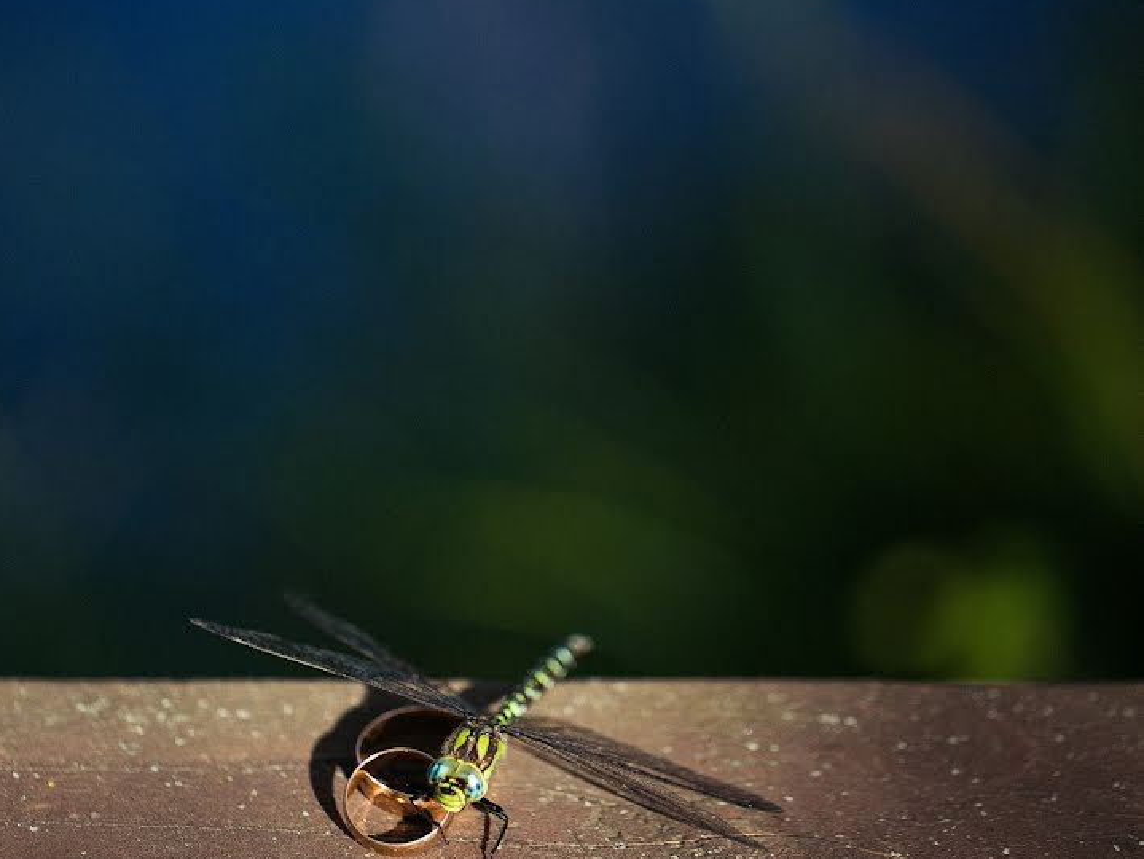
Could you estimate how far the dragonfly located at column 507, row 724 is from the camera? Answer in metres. 0.355m
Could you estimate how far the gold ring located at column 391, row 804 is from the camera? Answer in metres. 0.337m
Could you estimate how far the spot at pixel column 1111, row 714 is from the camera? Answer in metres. 0.371m
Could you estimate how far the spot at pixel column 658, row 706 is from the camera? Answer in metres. 0.377m
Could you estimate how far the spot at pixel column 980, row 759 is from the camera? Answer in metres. 0.359m
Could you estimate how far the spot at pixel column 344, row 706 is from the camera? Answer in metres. 0.370m
